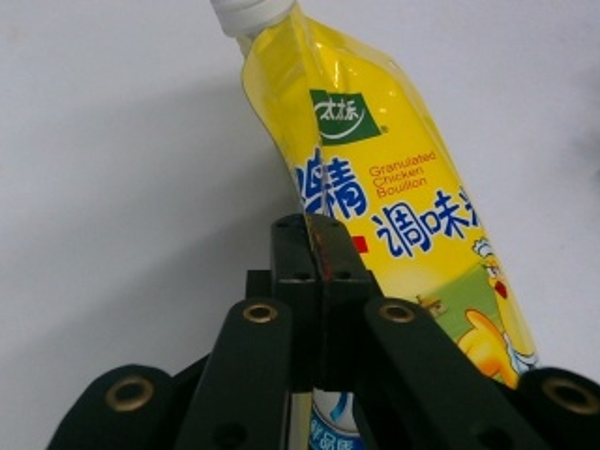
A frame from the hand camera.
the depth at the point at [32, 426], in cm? About 12.5 centimetres.
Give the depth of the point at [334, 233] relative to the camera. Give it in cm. 10.5 centimetres or so.
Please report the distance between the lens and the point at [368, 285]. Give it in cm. Around 8.3 centimetres.
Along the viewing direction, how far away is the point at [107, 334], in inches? Its depth is about 5.6 inches.
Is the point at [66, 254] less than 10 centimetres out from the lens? no
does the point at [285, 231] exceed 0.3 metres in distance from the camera no
